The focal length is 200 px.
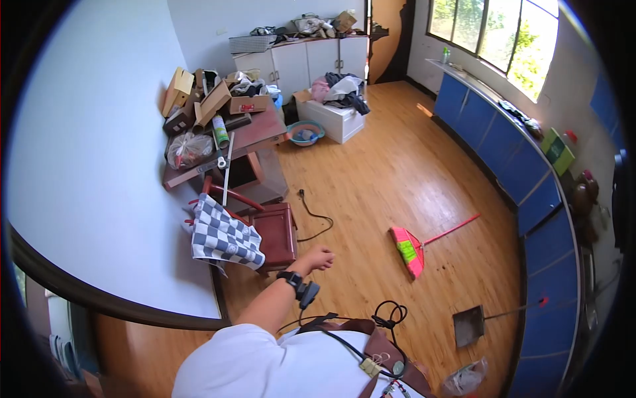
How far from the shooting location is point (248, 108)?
3.515 ft

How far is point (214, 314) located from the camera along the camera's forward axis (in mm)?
916

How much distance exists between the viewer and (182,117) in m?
0.965

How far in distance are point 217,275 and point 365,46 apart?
274.5 cm

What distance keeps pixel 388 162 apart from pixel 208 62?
209.8cm

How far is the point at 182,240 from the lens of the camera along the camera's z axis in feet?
3.176

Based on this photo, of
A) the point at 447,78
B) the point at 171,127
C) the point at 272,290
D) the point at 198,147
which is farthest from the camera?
the point at 447,78

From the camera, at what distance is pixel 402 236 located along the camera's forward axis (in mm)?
1312

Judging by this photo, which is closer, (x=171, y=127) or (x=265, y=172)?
(x=171, y=127)

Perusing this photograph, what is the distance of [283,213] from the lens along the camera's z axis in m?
1.198

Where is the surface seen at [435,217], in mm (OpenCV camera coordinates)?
(918, 134, 1414)

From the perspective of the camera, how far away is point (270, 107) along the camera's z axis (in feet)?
3.708

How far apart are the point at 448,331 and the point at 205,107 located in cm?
214.6

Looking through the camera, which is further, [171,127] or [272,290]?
[171,127]

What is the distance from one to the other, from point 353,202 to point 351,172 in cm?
30.3

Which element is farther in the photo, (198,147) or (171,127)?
(171,127)

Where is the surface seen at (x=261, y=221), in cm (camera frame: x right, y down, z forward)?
(-34.3, 12.5, 118.2)

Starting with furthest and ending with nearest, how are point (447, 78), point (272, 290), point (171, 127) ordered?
point (447, 78), point (171, 127), point (272, 290)

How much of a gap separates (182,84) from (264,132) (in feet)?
2.434

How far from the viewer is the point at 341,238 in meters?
1.390

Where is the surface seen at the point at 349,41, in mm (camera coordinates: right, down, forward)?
(331, -1711, 1681)

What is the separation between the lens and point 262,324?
0.320 m

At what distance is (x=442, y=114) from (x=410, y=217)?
130.3cm
